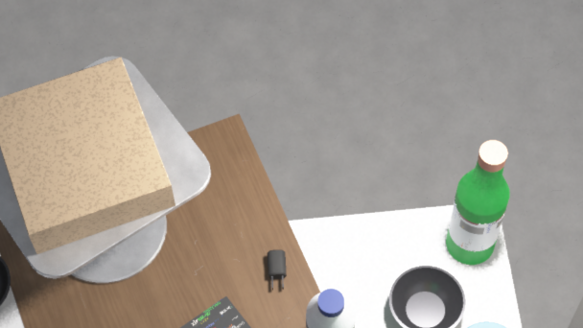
the camera and the point at <158, 82> more than 500 cm apart?
no
Determine whether the plug near <276, 265> is positioned at a distance of less than 90 cm from the camera.
no
Between the point at <165, 222> and the bottle near <330, 325>, what's the distance?
about 28 cm
I'd like the distance from the camera to the bottle near <330, 325>.
about 144 cm
distance camera the point at <259, 57>
about 274 cm
At what distance from the camera does the point at <81, 193> appear?
about 138 cm
For this image, determine the depth of the point at <165, 222>.
about 161 cm
